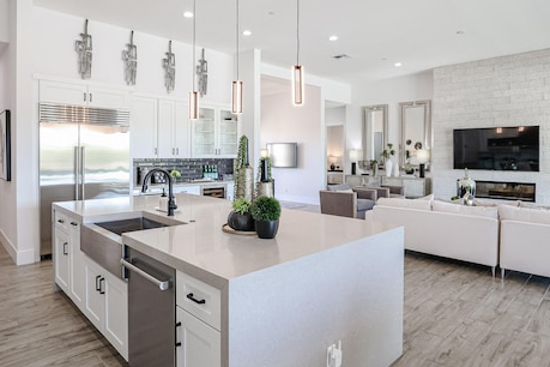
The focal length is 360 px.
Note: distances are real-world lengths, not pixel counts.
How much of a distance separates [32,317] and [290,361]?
8.14ft

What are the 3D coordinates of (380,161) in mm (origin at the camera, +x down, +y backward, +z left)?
(-618, -9796, -2836)

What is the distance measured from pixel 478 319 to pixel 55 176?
16.1ft

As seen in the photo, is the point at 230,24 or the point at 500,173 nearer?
the point at 230,24

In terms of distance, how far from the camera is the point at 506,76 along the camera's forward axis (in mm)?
7399

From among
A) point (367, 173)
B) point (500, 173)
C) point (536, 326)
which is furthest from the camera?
point (367, 173)

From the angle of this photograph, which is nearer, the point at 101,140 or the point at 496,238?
the point at 496,238

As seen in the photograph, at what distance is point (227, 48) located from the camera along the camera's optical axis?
22.0 ft

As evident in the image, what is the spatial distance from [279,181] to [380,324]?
8.63m

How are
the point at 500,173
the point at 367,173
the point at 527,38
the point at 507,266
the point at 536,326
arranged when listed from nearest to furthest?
the point at 536,326
the point at 507,266
the point at 527,38
the point at 500,173
the point at 367,173

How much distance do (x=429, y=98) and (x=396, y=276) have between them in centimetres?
769

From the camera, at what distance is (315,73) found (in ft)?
29.5

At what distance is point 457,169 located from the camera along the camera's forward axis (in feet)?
26.6

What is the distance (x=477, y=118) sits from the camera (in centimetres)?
785

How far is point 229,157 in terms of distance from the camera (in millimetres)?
7237

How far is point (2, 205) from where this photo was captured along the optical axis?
541cm

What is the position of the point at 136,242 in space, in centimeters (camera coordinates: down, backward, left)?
(32, -195, 75)

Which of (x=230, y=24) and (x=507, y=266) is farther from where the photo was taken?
(x=230, y=24)

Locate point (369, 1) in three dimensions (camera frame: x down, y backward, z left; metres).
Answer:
(-2.42, -4.70, -1.26)

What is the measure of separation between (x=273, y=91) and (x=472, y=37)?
221 inches

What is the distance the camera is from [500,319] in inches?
124

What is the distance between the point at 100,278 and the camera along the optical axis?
2.43 metres

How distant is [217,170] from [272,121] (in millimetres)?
4059
